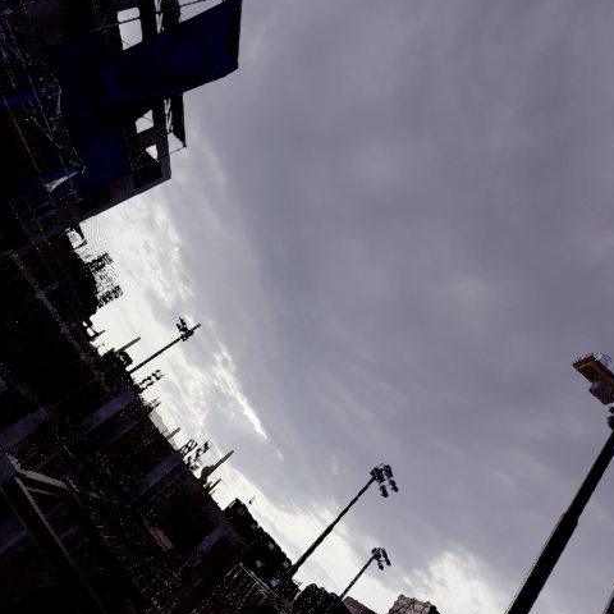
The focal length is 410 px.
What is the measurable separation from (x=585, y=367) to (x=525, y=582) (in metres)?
56.2

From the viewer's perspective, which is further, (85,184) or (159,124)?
(159,124)

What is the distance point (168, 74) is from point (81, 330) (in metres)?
19.2

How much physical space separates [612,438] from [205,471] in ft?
199

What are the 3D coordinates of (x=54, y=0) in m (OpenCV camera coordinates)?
(-10.67, -12.83, 17.06)

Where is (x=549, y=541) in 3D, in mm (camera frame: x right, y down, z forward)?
(5576, 5462, 9643)

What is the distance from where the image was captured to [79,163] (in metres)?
8.89

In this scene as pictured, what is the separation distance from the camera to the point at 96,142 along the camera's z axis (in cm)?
2117

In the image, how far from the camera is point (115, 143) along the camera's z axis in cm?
2211

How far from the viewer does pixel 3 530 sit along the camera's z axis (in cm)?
1253

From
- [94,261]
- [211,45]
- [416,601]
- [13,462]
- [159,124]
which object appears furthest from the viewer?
[94,261]

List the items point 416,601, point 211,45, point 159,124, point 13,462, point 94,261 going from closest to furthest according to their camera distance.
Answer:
point 13,462 < point 416,601 < point 211,45 < point 159,124 < point 94,261

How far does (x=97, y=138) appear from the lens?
21.1m

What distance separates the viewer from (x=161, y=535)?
30.1 m

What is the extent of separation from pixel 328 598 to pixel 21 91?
1964 centimetres

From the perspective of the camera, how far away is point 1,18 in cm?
1613

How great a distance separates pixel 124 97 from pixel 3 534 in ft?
63.1

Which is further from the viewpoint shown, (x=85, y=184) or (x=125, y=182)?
(x=125, y=182)

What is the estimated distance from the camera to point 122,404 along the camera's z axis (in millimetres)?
24687

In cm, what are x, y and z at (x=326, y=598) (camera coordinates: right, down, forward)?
(78, 1223, 1680)

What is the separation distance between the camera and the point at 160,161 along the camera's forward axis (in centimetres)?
2798

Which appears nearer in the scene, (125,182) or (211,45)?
(211,45)

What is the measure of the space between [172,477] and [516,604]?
24.1 m
